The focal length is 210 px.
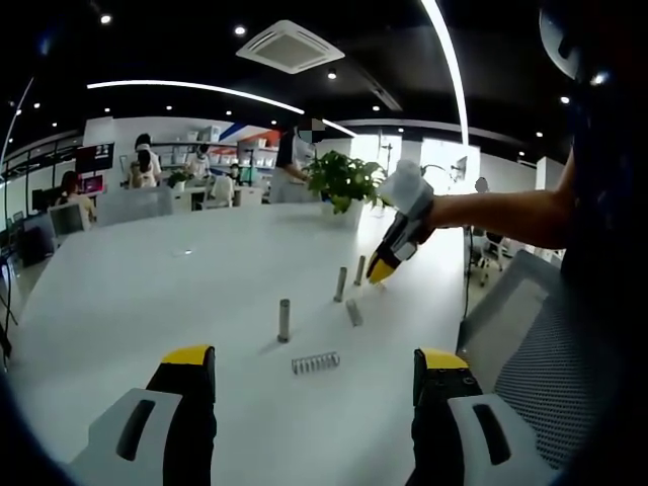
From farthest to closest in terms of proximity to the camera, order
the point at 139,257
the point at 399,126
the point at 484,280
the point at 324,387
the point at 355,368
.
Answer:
1. the point at 399,126
2. the point at 484,280
3. the point at 139,257
4. the point at 355,368
5. the point at 324,387

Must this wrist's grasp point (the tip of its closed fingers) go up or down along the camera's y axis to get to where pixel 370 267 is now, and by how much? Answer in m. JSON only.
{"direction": "up", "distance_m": 0.029}

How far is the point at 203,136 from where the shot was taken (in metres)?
4.215

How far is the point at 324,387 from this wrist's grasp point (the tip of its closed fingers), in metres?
0.109

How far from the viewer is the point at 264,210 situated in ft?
3.878

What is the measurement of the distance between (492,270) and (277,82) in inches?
218.58

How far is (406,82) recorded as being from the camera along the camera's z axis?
8.939 feet

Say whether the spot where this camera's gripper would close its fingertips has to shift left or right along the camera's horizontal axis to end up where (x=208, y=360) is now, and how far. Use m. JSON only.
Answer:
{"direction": "left", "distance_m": 0.058}

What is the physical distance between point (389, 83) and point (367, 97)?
2.784ft

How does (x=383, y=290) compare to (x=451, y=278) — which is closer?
(x=383, y=290)

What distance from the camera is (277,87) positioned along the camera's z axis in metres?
3.444

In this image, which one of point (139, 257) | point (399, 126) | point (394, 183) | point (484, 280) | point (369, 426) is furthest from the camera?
point (399, 126)

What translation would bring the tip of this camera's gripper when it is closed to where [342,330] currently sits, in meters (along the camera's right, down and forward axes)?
(0.026, 0.051, 0.166)

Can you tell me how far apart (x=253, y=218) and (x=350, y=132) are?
18.363ft

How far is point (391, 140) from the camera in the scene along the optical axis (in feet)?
16.109

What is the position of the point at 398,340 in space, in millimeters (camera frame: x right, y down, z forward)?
(107, 124, 266)

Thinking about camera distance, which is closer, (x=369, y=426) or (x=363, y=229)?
(x=369, y=426)

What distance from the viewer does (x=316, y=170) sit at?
87.4 cm

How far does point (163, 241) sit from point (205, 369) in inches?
24.68

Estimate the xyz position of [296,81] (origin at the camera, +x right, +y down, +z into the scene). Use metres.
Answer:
(-0.491, -3.332, 3.237)

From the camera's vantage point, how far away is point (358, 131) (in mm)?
5315

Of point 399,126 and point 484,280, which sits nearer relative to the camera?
point 484,280

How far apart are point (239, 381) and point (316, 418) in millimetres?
86

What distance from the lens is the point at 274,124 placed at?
16.330 ft

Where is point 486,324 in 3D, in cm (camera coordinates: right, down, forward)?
(26.2, 11.6, 25.1)

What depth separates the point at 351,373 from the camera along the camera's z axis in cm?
21.0

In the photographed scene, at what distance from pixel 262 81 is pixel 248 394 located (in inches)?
186.33
